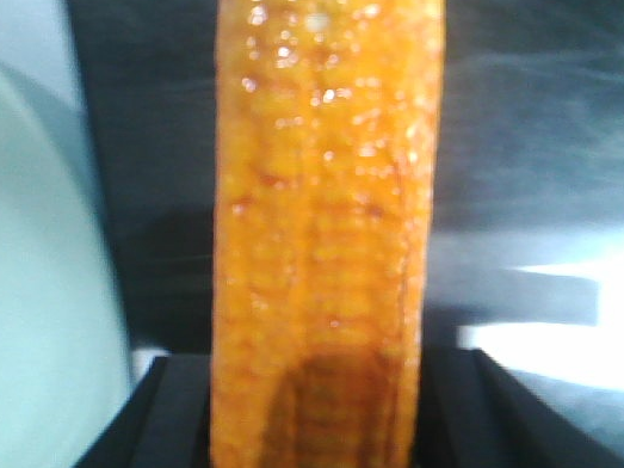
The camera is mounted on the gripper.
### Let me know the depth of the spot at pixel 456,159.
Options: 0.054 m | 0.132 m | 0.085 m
0.132 m

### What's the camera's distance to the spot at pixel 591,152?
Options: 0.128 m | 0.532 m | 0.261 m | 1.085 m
0.128 m

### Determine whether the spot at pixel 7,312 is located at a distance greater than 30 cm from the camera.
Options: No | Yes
No

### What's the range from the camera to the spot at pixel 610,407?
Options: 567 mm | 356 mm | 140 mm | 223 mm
140 mm

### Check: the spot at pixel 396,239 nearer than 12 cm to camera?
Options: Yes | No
Yes

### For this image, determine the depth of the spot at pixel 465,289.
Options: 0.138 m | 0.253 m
0.138 m

